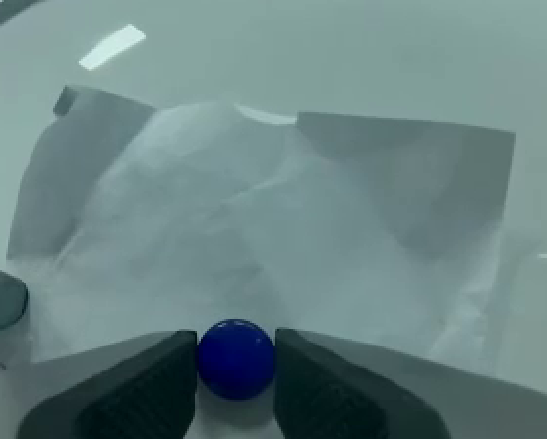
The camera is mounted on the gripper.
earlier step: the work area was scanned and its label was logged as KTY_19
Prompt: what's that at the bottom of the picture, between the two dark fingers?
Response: it's a shiny, round, dark blue object.

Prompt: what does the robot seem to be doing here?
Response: it seems to be gripping or handling a small round blue object over a sheet of paper.

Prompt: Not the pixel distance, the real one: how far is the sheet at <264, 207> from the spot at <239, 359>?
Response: About 2.2 inches

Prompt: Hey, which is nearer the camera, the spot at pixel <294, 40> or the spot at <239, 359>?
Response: The spot at <239, 359>

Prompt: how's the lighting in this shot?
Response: dim, with a greenish tint

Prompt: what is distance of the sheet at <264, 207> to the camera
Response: About 4.5 inches

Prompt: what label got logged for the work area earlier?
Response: KTY_19

